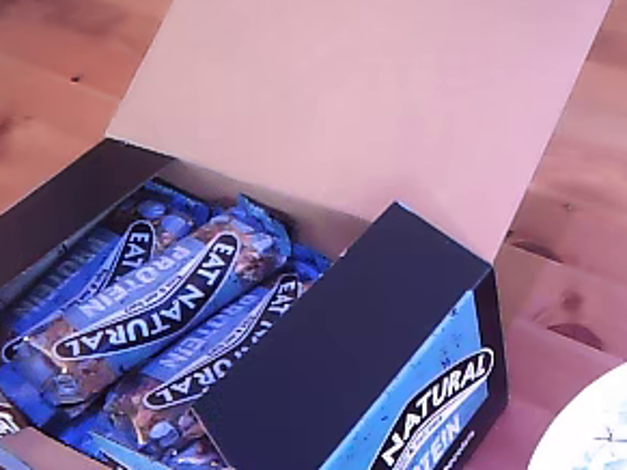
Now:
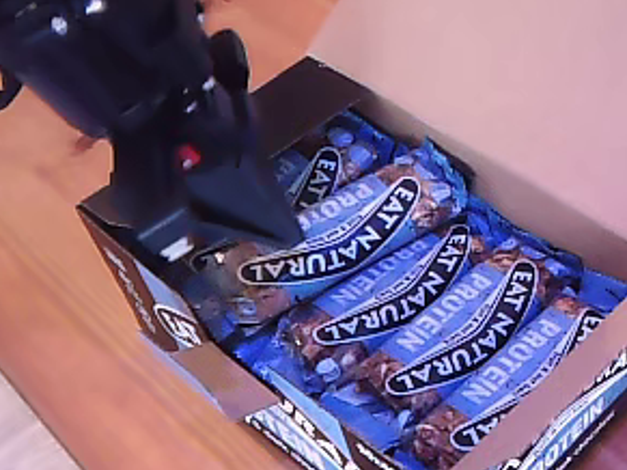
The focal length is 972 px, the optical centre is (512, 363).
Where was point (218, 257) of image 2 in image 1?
[31, 342]
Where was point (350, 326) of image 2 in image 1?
[182, 386]
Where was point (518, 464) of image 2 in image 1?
out of view
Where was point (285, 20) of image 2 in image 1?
[87, 124]
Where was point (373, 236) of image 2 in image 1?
[196, 293]
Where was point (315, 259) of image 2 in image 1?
[136, 325]
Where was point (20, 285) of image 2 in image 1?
out of view
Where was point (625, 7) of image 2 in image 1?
[414, 38]
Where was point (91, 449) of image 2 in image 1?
out of view
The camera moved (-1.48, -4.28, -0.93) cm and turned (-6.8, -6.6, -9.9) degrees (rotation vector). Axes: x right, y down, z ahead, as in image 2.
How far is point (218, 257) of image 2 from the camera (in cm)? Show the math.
Same point in image 1: (31, 342)
Lens distortion: small
With the camera's turn undone = (31, 342) rotated by (6.8, 6.6, 9.9) degrees = (177, 159)
Disparity in y = 159 − 257 = -98 px
Pixels from centre = 159 − 363 = -204 px
Depth = (focal length × move down − pixels from centre × move ahead) ÷ disparity = (972 × (-4.28) − (-204) × (-0.93)) ÷ (-98) = (-4160.16 − 189.72) ÷ (-98) = -4349.88 ÷ (-98) = 44.4 cm
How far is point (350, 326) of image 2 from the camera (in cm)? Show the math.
Same point in image 1: (182, 386)
Lens distortion: small
With the camera's turn undone = (182, 386) rotated by (6.8, 6.6, 9.9) degrees = (311, 226)
Disparity in y = 226 − 326 = -100 px
Pixels from centre = 226 − 363 = -137 px
Depth = (focal length × move down − pixels from centre × move ahead) ÷ disparity = (972 × (-4.28) − (-137) × (-0.93)) ÷ (-100) = (-4160.16 − 127.41) ÷ (-100) = -4287.57 ÷ (-100) = 42.9 cm
